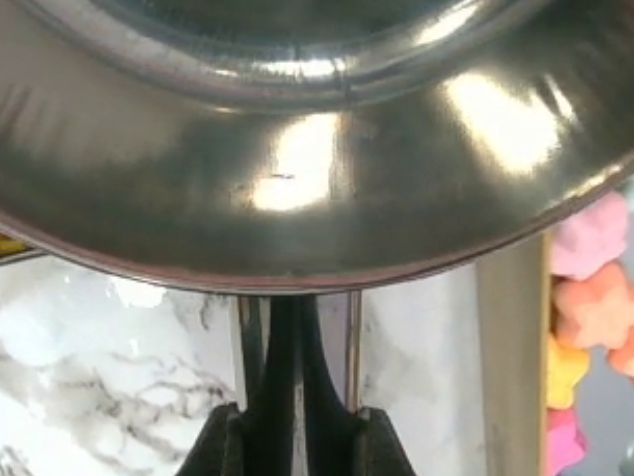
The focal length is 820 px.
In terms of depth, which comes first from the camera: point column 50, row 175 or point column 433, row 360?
Point column 50, row 175.
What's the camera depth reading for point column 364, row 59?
About 12.1 cm.
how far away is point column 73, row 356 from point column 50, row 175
About 12.0 cm.
